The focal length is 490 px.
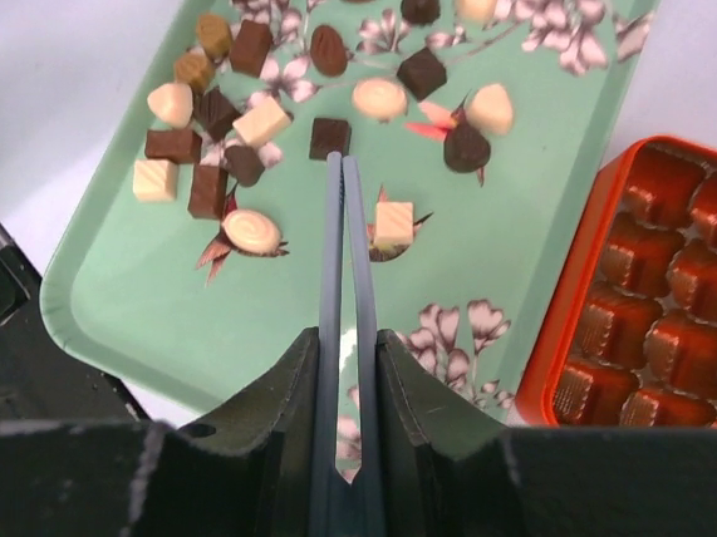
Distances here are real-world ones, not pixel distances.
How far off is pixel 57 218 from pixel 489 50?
0.329 meters

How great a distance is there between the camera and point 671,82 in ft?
1.144

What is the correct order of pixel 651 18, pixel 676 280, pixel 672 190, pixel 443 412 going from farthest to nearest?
pixel 651 18, pixel 672 190, pixel 676 280, pixel 443 412

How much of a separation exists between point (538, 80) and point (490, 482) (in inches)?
14.23

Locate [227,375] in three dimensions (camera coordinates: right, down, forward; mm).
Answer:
(-85, 70, 317)

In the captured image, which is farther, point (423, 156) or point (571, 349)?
point (423, 156)

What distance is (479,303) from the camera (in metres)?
0.321

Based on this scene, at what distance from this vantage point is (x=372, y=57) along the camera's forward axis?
35.2cm

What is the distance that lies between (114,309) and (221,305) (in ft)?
0.241

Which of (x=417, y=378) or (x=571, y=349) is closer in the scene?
(x=417, y=378)

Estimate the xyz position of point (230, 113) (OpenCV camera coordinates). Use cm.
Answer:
(-8.7, -10.5, 33.4)

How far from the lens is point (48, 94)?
1.181 ft

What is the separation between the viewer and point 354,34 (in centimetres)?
35.5

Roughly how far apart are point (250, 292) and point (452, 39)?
22.8 centimetres

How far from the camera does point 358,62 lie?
0.351 metres

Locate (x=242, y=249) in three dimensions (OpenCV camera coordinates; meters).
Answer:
(-0.077, -0.013, 0.326)

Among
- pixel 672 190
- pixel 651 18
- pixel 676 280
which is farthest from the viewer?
pixel 651 18

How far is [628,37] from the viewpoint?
0.345m

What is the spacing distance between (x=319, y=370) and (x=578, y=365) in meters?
0.221

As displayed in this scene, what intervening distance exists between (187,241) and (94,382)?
11.1cm

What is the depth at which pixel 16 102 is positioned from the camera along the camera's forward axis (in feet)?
1.180

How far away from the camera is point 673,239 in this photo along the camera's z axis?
28.3 centimetres

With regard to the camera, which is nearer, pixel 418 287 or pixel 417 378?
pixel 417 378
